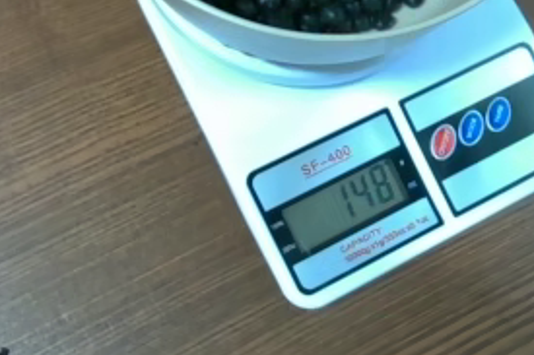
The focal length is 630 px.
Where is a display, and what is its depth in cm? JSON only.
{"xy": [364, 196], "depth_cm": 26.7}
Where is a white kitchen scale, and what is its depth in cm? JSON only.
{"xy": [375, 154], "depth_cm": 26.8}
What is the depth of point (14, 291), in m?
0.259
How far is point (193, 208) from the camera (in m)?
0.274
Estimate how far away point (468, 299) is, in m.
0.281
